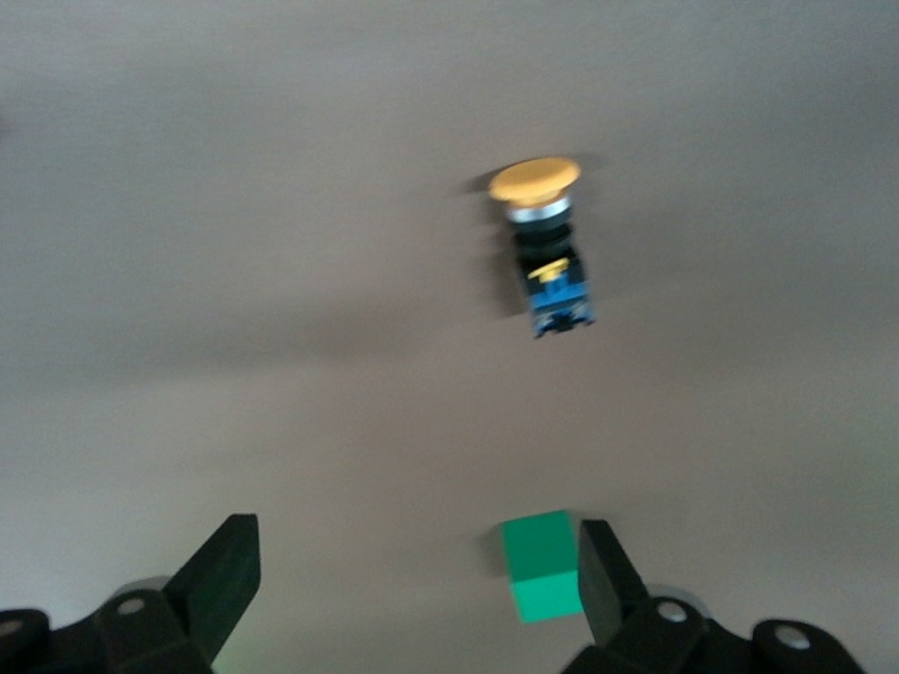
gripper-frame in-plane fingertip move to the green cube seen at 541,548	right 7.0 centimeters, down 9.5 centimeters
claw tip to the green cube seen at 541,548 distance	23.1 centimeters
